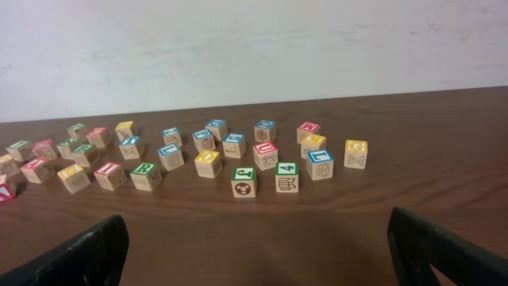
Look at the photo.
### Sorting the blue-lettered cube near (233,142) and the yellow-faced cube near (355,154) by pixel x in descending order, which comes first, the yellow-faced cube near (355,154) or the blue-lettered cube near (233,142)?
the yellow-faced cube

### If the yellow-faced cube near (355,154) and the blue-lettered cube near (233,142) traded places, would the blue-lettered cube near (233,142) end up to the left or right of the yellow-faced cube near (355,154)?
right

